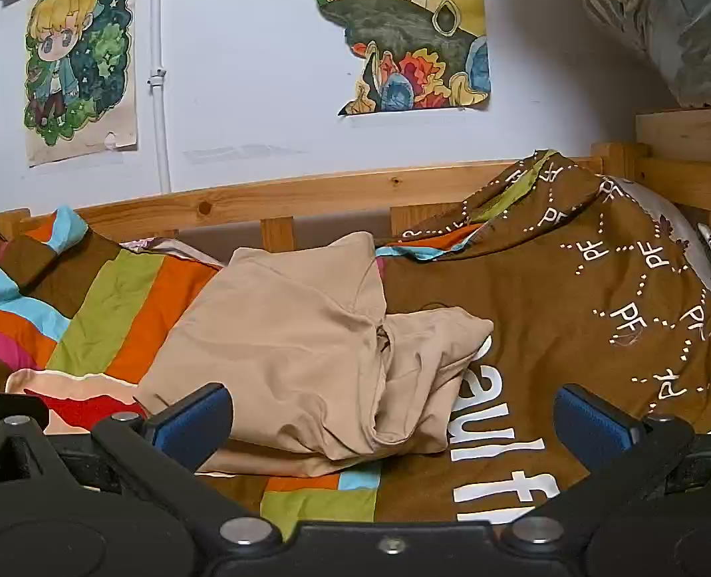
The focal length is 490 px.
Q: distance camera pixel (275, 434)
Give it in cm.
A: About 34.6 centimeters
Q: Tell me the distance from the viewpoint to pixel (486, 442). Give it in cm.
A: About 36.8 centimeters
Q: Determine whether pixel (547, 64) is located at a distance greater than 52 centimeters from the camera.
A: Yes
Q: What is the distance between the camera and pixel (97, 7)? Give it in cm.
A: About 72.5 centimeters
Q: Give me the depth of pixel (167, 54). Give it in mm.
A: About 741 millimeters
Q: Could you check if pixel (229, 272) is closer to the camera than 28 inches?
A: Yes
